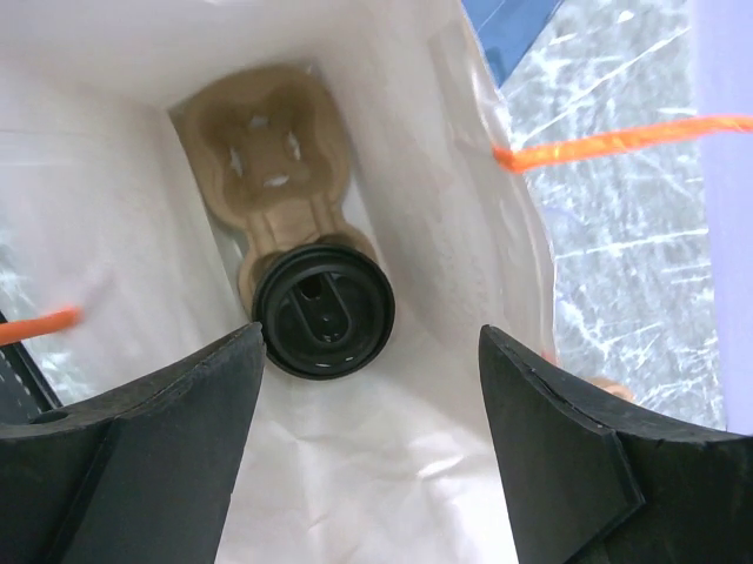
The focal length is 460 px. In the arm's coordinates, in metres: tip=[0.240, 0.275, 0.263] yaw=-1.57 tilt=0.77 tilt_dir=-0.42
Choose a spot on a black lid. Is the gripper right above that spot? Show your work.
Black lid: pixel (322, 299)
Spot straight below the gripper: (293, 271)
Error right in the image ≈ 0.018 m
Error up in the image ≈ -0.019 m
Image right, in the arm's axes = (cos(yaw), sin(yaw)) = (cos(-1.57), sin(-1.57)) = (0.001, -1.000)
Image up, in the arm's axes = (-sin(yaw), cos(yaw)) = (1.000, 0.001)
Move = error right × image right + error up × image up = 0.018 × (0.001, -1.000) + (-0.019) × (1.000, 0.001) = (-0.019, -0.018) m
Target = tip + move = (0.240, 0.275) + (-0.019, -0.018) = (0.221, 0.257) m
Length of the move = √((-0.019)² + (-0.018)²) = 0.026 m
Lined up (within 0.02 m)? 0.026 ≥ 0.02, so no
